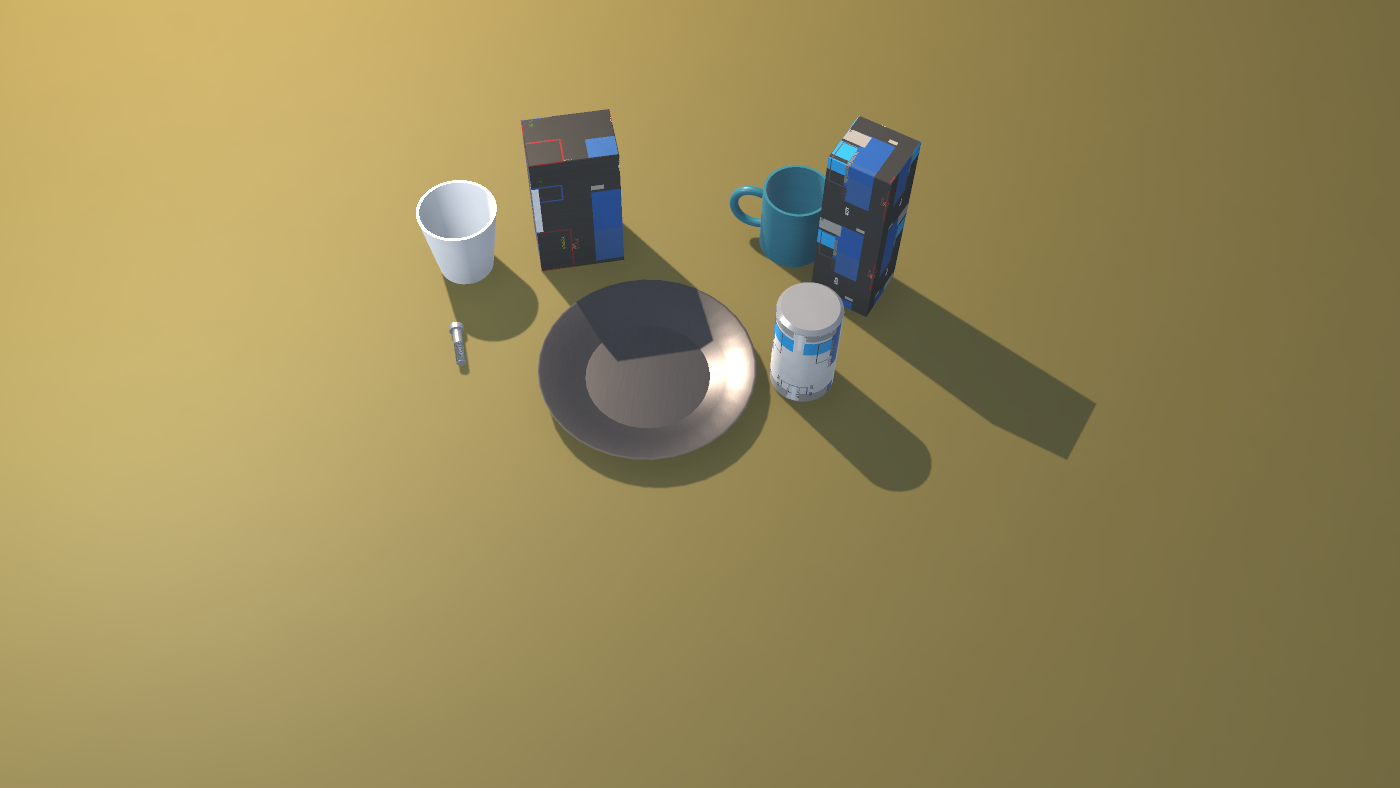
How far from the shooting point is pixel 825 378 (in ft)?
4.602

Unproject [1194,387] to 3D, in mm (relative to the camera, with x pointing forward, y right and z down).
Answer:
(1447, 516, -7)

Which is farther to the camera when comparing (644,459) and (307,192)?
(307,192)

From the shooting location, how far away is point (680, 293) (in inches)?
58.32

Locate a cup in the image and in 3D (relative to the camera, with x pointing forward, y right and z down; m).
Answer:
(456, 220), at (1.510, -0.265, -0.189)

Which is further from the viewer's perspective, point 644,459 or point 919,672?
point 644,459

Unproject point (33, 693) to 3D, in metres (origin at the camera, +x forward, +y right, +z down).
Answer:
(1.243, -0.597, 0.268)

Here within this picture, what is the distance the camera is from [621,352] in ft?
4.776

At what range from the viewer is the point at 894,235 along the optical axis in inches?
56.34

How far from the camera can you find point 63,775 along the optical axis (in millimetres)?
1203

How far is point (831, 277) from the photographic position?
147.1 cm

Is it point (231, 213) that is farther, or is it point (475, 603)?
point (231, 213)

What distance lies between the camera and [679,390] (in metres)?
1.430

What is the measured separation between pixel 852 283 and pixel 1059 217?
0.935 ft

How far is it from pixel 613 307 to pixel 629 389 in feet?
0.331

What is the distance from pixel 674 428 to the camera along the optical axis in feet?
4.597

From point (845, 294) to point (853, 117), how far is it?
0.286 metres

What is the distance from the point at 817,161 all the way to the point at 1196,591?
64.1 cm

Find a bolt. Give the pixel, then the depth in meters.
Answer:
(458, 342), 1.450 meters
